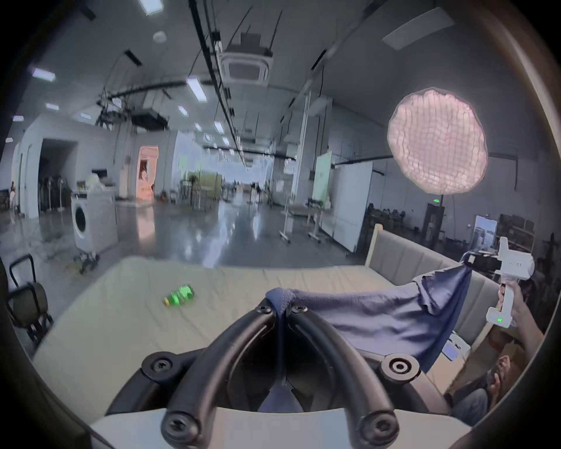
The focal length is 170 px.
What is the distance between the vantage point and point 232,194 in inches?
271.77

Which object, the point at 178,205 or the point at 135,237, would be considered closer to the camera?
the point at 135,237

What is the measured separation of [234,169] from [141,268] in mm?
6928

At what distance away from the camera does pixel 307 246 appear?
3263 millimetres

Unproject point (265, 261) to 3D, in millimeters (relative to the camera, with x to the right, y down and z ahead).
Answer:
(-225, 526, 2368)

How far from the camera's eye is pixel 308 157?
5.910 m

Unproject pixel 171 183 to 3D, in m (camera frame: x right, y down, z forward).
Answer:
(-4.367, -1.668, 5.608)

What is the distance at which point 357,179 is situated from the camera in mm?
3057

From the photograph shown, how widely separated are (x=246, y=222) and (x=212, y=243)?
181.7 centimetres

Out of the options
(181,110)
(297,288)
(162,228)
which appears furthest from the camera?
(181,110)

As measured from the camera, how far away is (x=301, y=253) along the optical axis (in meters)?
2.834

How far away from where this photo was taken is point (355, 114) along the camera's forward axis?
239.37 inches

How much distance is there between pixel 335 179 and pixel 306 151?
2.454 metres

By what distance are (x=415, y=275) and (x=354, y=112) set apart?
7.834 metres

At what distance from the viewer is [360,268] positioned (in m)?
1.304

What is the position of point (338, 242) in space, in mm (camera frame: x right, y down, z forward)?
(1354, 415, 3763)

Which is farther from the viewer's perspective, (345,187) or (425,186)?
(345,187)

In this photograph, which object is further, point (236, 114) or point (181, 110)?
point (236, 114)

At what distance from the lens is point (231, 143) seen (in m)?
6.860

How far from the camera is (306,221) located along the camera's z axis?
5.775 m

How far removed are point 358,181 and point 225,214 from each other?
3879 mm

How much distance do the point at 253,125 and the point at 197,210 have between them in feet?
16.081

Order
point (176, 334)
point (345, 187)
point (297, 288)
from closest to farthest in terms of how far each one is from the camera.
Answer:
point (176, 334)
point (297, 288)
point (345, 187)
